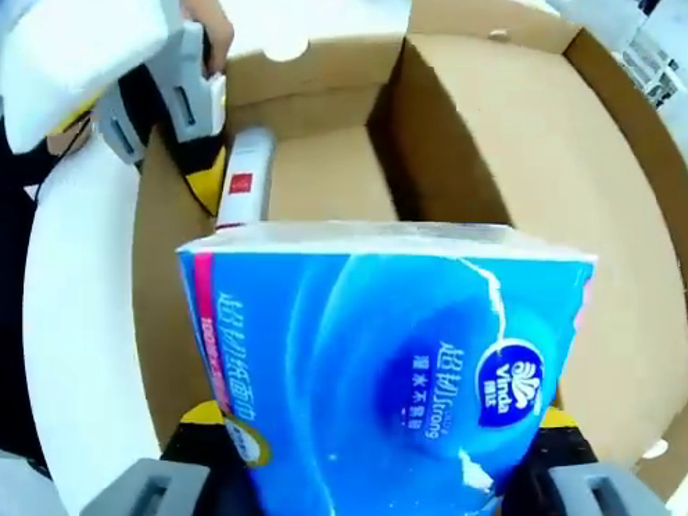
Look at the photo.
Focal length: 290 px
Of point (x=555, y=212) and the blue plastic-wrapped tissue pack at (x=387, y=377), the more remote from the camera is point (x=555, y=212).
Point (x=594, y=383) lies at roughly 8.4 cm from the camera.
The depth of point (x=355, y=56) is 15.6 cm.
